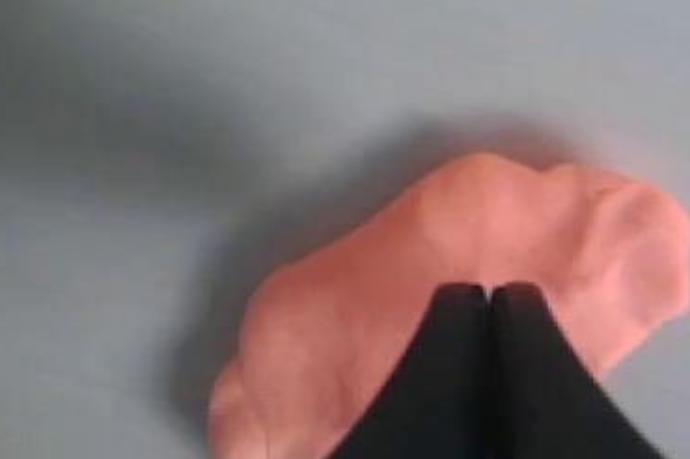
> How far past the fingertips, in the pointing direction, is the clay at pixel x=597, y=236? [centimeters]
About 2 centimeters along the axis.
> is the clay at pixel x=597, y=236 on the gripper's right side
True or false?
true
